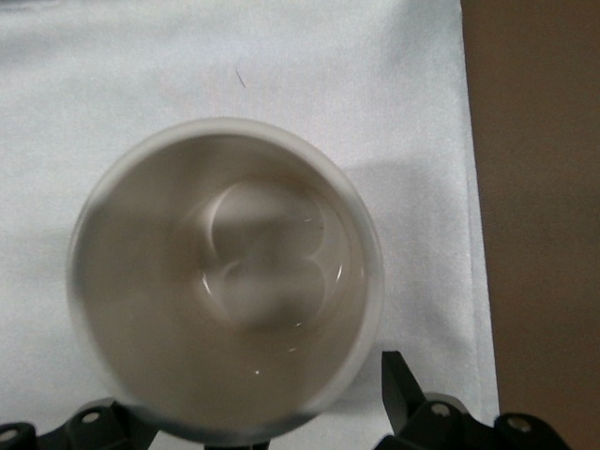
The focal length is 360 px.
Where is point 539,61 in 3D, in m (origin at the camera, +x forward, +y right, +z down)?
(0.183, 0.121, -0.084)

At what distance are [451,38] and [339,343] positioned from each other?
0.161m

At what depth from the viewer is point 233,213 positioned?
0.192 metres

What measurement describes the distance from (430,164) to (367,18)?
8.3 cm

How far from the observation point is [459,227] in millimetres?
179

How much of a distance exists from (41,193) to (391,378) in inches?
8.13

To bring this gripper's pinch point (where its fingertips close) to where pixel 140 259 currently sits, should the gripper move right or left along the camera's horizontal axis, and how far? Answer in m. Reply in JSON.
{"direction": "left", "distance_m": 0.054}

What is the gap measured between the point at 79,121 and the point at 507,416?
0.775 feet

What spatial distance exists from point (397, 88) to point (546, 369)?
0.161m

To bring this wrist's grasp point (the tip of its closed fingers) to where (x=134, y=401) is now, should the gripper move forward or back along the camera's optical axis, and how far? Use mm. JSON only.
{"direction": "back", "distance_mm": 50}

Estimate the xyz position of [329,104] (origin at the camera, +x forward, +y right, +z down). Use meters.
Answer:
(0.189, 0.014, -0.064)

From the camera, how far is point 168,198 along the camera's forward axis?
0.157m

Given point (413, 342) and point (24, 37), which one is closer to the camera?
point (413, 342)

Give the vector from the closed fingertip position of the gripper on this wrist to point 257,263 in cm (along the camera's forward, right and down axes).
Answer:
(2.6, -1.3, -4.0)

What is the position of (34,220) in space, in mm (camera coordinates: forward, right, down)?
(203, -151, -3)

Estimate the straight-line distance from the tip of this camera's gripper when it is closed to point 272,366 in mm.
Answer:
4

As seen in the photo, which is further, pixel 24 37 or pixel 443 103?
pixel 24 37

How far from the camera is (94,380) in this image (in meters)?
0.197

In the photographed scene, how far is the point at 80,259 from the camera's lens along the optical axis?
117 millimetres

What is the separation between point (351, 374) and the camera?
0.158 m

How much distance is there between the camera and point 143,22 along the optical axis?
0.198 metres

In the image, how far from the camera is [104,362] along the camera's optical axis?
11.5cm

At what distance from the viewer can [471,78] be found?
7.33 inches

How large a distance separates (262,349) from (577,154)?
18.6 centimetres
